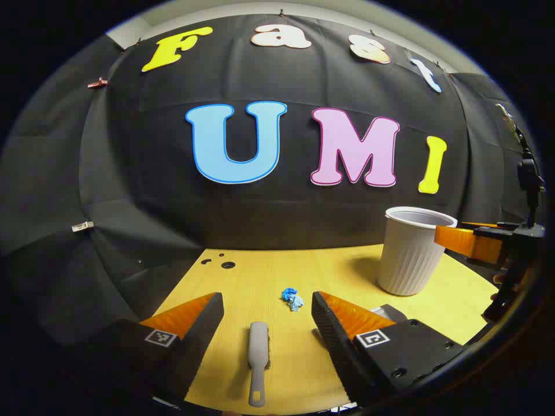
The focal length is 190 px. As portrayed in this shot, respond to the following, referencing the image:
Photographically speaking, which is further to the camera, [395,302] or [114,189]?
[114,189]

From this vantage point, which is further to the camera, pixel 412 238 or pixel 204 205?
pixel 204 205

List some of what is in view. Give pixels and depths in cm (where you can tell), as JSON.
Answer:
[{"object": "yellow desktop", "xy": [252, 271], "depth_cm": 58.1}, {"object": "small grey broom", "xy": [257, 361]}, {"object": "white ribbed garbage bin", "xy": [413, 251], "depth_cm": 35.0}]

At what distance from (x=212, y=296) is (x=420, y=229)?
42.8 centimetres

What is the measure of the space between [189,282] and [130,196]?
1.474ft

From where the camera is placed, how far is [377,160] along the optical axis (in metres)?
0.58

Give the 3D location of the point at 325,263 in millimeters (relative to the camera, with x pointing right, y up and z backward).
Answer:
(172, -224, -616)

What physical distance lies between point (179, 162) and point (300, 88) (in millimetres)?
496

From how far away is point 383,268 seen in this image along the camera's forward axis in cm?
43.7

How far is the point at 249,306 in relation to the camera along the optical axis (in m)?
0.41

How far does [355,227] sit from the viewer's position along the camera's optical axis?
681 mm

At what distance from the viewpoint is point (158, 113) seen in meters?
0.47

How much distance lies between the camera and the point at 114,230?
0.53 metres

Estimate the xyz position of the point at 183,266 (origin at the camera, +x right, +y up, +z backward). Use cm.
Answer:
(-40.9, -29.0, -69.9)

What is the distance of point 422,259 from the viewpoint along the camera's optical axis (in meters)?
0.33

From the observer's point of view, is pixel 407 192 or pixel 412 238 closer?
pixel 412 238

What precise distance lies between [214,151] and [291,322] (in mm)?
584

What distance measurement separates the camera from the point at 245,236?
687 mm
